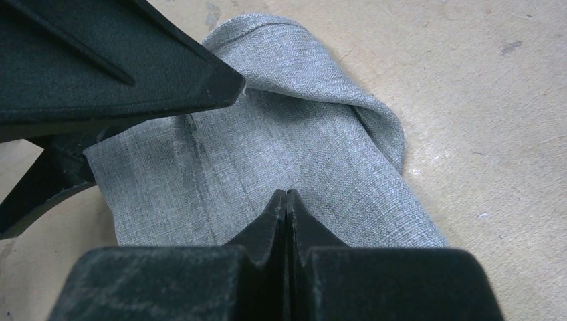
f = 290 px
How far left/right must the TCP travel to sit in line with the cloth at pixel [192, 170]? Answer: 5 centimeters to the left
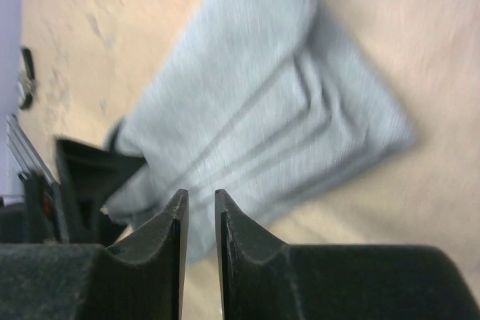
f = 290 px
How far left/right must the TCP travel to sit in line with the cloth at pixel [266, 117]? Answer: 4 centimeters to the right
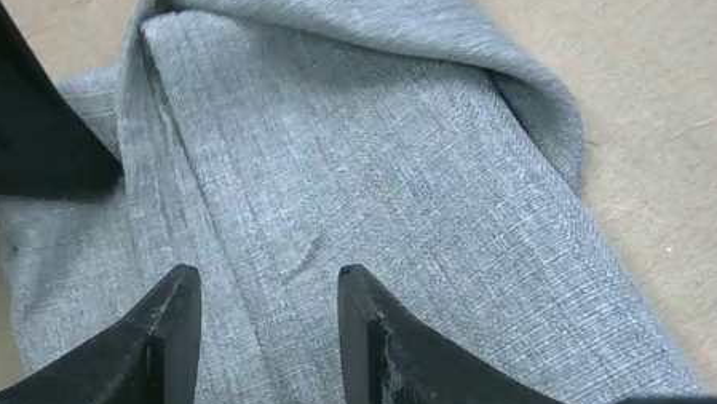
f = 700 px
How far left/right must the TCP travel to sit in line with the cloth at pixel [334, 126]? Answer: 2 centimeters to the right
